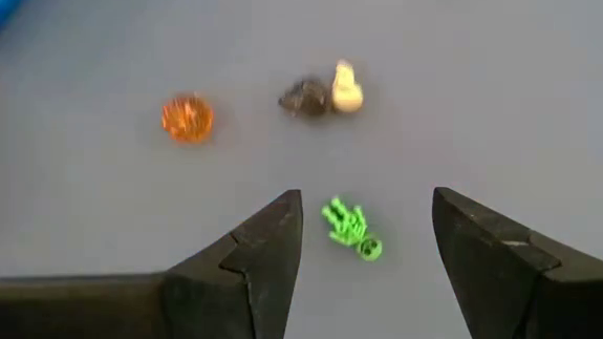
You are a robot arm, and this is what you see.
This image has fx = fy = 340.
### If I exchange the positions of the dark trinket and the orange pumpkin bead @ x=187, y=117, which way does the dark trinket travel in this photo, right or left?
left

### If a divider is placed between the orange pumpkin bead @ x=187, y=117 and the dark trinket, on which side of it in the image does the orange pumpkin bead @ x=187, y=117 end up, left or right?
left

